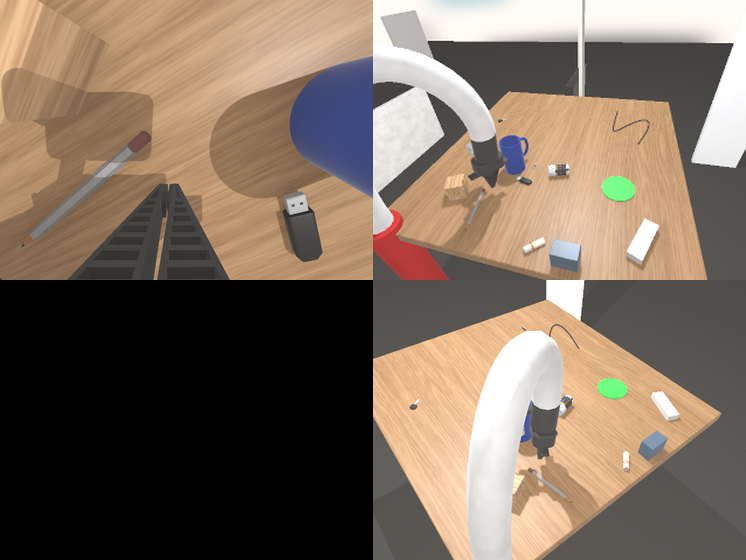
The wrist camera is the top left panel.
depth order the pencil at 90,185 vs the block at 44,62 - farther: pencil
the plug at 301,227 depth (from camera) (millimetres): 119
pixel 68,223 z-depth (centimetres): 14
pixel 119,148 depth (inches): 5
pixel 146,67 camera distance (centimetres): 11
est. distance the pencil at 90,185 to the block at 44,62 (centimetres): 8
